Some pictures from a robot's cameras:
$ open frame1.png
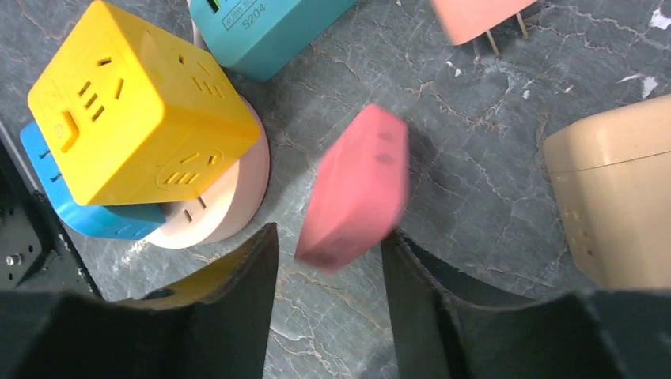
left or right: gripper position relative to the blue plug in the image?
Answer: right
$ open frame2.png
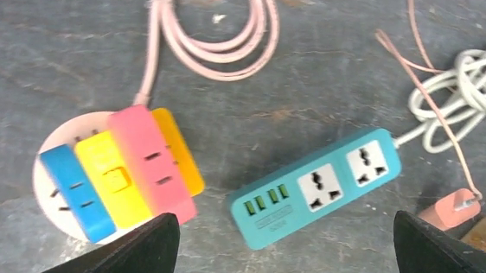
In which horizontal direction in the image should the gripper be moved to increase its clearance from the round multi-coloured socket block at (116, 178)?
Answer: right
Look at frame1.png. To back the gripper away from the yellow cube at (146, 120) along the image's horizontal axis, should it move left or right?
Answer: right
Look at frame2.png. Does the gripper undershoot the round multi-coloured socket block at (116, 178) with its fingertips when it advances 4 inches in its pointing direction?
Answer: Nope.
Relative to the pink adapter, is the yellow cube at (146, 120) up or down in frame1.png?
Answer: up
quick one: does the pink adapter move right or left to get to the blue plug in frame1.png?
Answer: left
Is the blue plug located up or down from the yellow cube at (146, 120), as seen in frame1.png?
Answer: down
